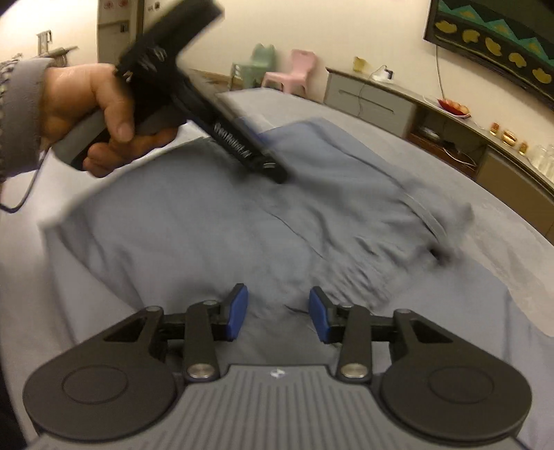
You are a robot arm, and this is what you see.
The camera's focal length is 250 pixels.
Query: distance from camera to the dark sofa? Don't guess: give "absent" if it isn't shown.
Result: absent
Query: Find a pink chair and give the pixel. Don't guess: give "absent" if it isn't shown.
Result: 294,72
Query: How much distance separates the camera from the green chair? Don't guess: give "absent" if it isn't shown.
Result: Roughly 2.09 metres.
